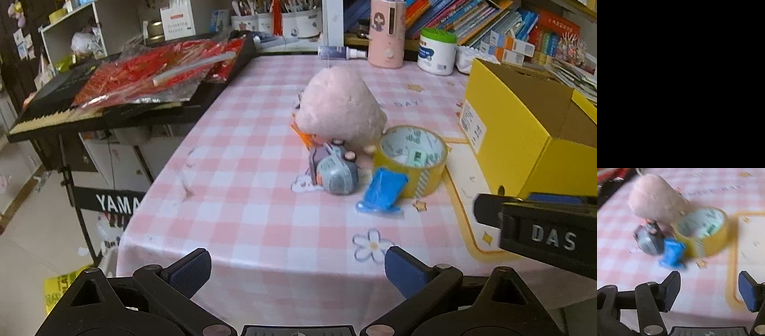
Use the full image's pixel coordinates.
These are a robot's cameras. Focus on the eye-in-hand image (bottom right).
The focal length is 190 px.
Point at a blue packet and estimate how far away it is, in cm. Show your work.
Pixel: (672, 254)
Opposite edges: (671, 268), (673, 238)
Size in the image = sqrt((673 - 671)^2 + (268 - 238)^2) = 30 px
Real size: about 4.7 cm
Distance from the camera = focal length * real size / size in the image = 190 * 4.7 / 30 = 29.8 cm
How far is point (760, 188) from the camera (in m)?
0.454
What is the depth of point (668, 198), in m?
0.299
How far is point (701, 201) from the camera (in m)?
0.430
